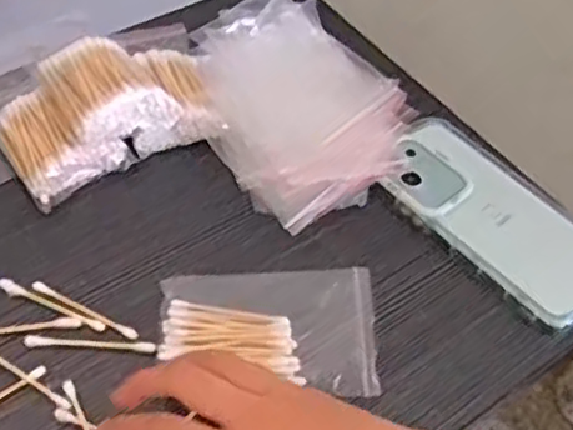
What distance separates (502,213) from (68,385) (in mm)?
291

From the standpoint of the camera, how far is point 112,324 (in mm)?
441

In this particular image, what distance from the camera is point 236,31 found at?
0.538m

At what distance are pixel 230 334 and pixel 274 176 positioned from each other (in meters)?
0.110

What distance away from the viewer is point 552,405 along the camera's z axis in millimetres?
946

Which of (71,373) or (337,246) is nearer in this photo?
(71,373)

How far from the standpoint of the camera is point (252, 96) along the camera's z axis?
51.1 cm

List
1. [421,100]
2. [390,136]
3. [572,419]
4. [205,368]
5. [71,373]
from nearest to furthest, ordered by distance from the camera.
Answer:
[205,368], [71,373], [390,136], [421,100], [572,419]

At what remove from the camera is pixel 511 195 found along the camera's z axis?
1.674 ft

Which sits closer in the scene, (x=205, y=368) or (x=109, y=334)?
(x=205, y=368)

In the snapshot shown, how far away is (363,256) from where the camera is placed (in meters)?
0.498

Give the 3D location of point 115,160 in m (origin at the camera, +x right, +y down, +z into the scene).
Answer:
(-0.109, -0.035, 0.499)

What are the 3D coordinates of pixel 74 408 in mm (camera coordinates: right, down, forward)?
(-111, 100, 407)

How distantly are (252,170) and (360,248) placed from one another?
85 mm

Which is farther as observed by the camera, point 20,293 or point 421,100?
point 421,100

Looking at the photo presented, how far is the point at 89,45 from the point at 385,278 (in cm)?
24.2

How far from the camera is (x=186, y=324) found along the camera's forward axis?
17.18 inches

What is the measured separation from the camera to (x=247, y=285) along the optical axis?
46.2cm

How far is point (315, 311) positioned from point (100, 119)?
17.4 cm

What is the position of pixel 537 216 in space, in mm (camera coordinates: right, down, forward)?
(163, 1, 505)

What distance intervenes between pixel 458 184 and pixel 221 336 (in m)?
0.188

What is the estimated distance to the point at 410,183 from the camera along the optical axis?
1.664 ft

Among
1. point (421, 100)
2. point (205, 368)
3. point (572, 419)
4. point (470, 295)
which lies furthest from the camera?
point (572, 419)
